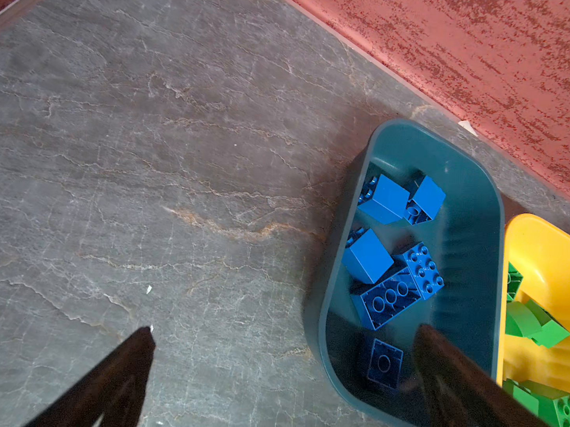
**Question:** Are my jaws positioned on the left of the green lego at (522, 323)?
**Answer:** yes

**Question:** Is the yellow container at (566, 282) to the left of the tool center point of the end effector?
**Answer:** no

